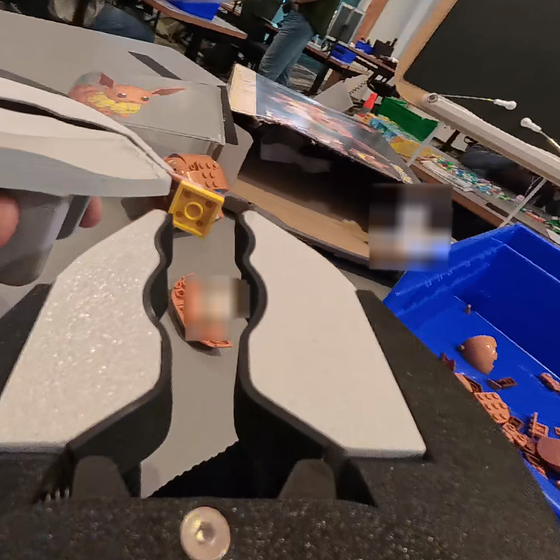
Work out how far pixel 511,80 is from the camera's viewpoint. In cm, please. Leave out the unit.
56.9
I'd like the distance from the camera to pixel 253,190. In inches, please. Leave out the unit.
19.0
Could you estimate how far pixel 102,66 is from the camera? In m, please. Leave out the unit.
0.575
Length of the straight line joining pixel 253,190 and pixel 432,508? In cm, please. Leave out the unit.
44.4
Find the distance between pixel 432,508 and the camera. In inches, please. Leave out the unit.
2.5
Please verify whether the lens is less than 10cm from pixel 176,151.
No
